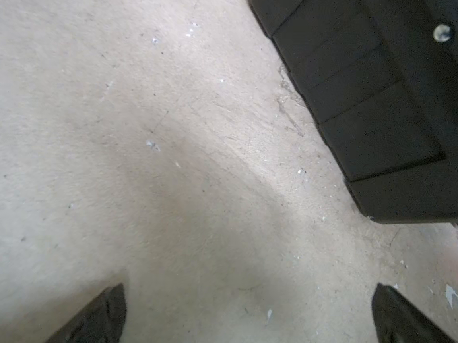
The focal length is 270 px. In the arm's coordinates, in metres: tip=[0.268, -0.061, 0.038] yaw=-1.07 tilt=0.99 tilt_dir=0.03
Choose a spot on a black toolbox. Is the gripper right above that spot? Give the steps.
Black toolbox: at (451, 32)
Going straight down, the gripper lands at: (212, 295)
Offset right in the picture ≈ 0.055 m
Offset up in the picture ≈ 0.094 m
Picture right, in the arm's axes = (cos(yaw), sin(yaw)) = (cos(-1.07), sin(-1.07)) = (0.480, -0.877)
Picture up, in the arm's axes = (-sin(yaw), cos(yaw)) = (0.877, 0.480)
Move = offset right · picture right + offset up · picture up = 0.055 · (0.480, -0.877) + 0.094 · (0.877, 0.480) = (0.109, -0.003) m
New position = tip + move = (0.268, -0.061) + (0.109, -0.003) = (0.377, -0.064) m
Length of the move = √(0.109² + (-0.003)²) = 0.109 m
Lined up (within 0.02 m)? 0.109 ≥ 0.02, so no
